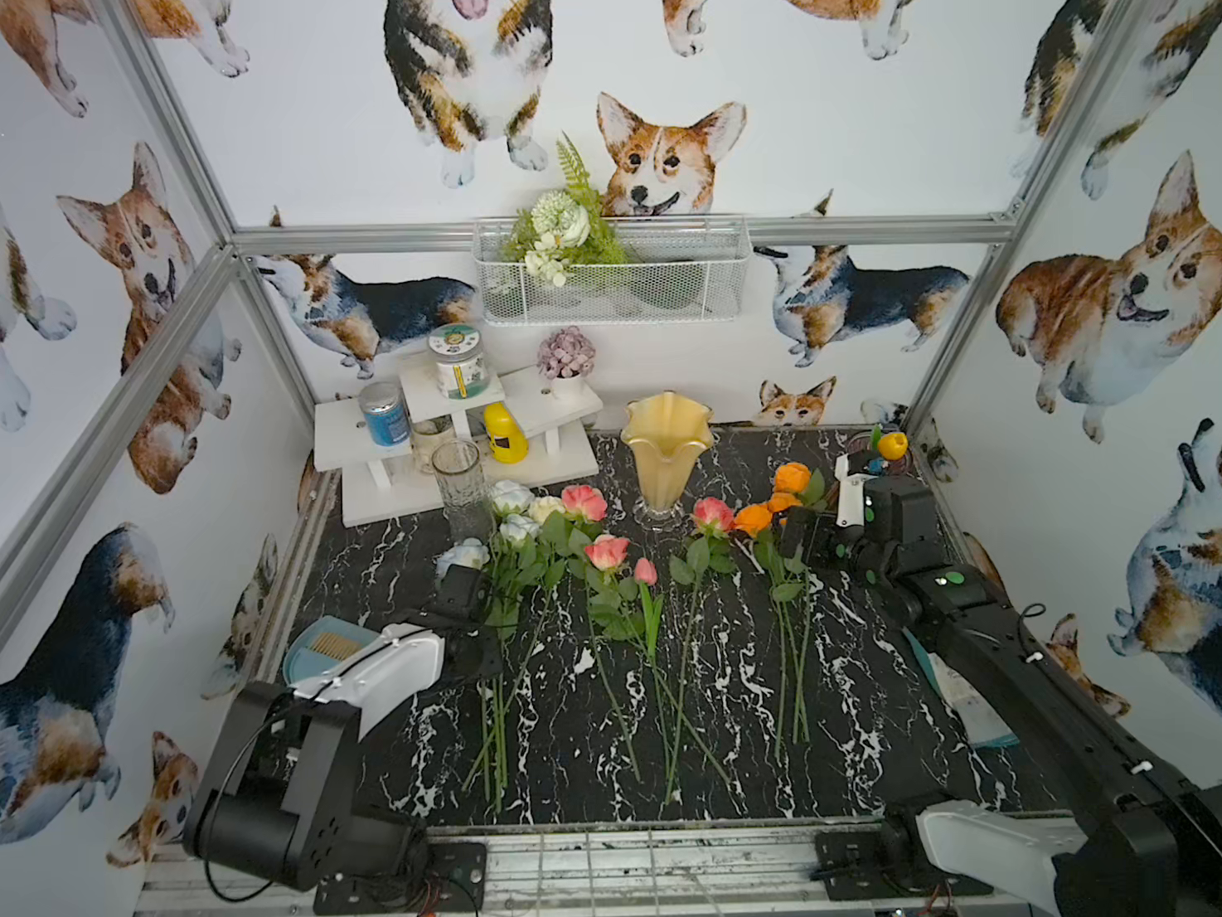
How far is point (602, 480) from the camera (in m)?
1.167
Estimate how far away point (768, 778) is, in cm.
83.0
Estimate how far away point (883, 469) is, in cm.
70.3
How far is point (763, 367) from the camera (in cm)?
118.6
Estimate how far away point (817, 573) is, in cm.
103.0
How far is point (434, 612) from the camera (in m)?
0.737
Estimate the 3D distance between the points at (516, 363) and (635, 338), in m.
0.225
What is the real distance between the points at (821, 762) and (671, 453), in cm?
47.0
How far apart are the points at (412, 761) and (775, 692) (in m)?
0.521
